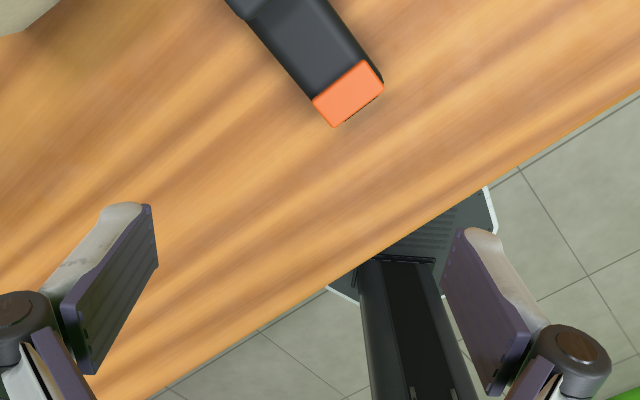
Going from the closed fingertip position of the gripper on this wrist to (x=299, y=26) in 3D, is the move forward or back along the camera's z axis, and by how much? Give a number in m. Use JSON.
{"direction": "forward", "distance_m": 0.148}

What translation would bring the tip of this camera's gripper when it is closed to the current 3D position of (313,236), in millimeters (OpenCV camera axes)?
(-1, 22, 277)

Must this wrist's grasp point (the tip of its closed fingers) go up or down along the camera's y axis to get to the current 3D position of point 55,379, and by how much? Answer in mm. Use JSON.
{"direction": "down", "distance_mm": 18}

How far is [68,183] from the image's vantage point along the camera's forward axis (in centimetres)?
37.9

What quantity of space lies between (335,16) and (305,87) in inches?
2.11

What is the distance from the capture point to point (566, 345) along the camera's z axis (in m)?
0.090

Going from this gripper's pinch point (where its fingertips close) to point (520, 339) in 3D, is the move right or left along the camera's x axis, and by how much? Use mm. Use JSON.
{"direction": "right", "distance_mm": 52}

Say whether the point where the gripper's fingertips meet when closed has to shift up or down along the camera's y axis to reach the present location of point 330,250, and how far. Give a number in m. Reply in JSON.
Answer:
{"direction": "down", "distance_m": 0.037}

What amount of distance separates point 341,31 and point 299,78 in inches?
1.75

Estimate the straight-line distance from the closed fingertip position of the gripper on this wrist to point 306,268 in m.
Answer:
0.304

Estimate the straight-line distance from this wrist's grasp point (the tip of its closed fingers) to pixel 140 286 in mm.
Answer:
52

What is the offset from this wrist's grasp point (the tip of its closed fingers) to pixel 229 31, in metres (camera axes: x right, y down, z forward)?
(-0.064, -0.144, 0.177)

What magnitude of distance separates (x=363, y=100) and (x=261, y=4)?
97 millimetres

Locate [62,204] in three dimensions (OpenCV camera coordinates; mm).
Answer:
(-247, 4, 391)

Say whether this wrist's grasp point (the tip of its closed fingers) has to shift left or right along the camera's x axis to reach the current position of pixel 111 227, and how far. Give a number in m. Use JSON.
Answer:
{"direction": "left", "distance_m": 0.052}

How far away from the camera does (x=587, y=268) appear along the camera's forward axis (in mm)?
1575

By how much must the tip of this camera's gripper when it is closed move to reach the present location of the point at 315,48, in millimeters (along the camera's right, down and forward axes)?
(2, -123, 156)

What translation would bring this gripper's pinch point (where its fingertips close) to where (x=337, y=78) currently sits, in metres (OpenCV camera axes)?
(0.018, -0.105, 0.167)

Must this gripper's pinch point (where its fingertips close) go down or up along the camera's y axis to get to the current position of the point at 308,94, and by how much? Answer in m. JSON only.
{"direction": "up", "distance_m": 0.096}

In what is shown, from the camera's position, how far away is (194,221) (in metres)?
0.402
